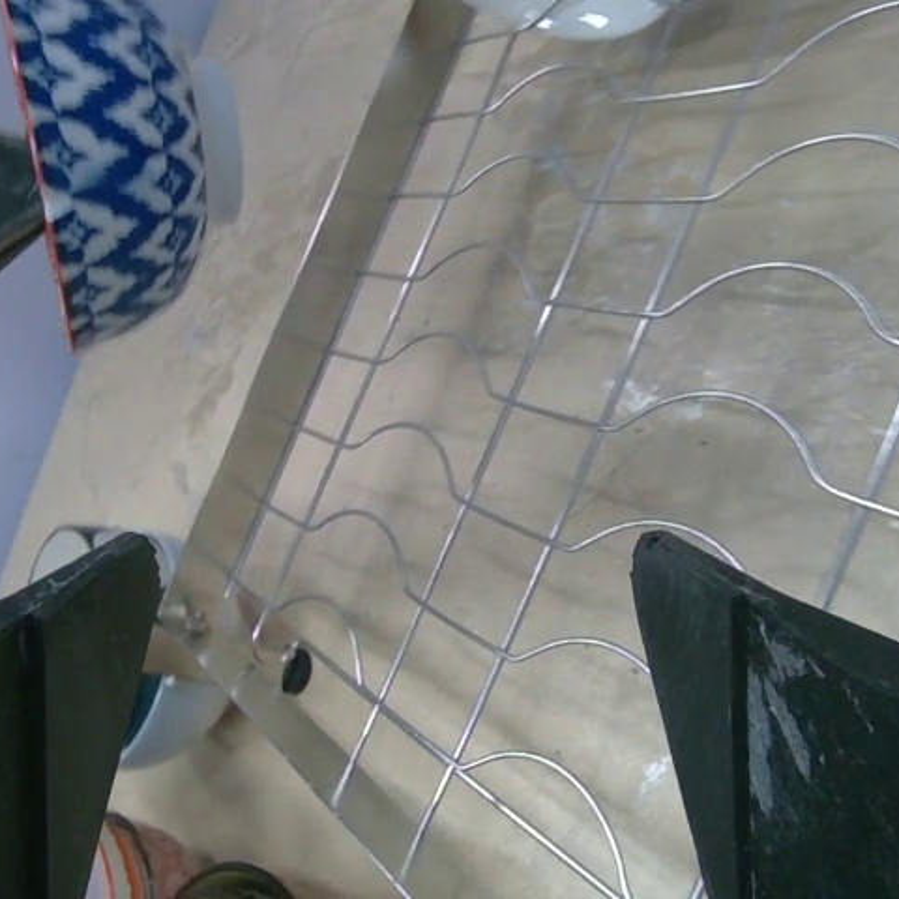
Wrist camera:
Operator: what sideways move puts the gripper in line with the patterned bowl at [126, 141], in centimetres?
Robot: 6.5 cm left to line up with the patterned bowl at [126, 141].
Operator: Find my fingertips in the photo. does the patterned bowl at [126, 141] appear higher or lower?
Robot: In the photo, the patterned bowl at [126, 141] appears higher than the fingertips.
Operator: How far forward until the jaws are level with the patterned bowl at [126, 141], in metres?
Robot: Close to 0.101 m.
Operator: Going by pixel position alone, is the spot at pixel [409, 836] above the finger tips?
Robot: No.
